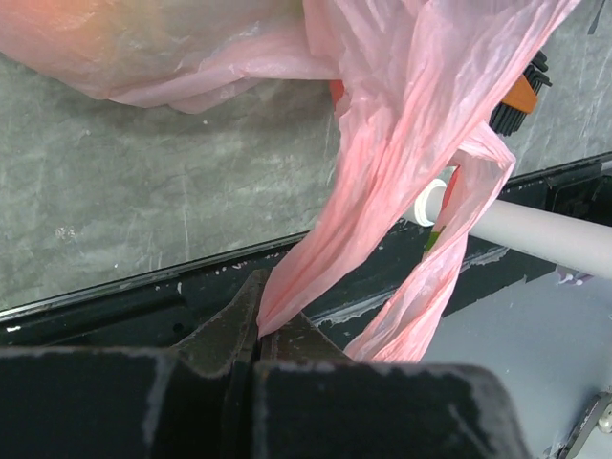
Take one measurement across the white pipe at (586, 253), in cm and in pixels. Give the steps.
True size ≈ 2.5 cm
Opposite edges: (581, 270), (595, 224)
Apparent size = √((595 - 581)² + (270 - 224)²) = 48 px
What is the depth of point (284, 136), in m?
0.26
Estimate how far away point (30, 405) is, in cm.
3.1
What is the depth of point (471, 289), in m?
0.42
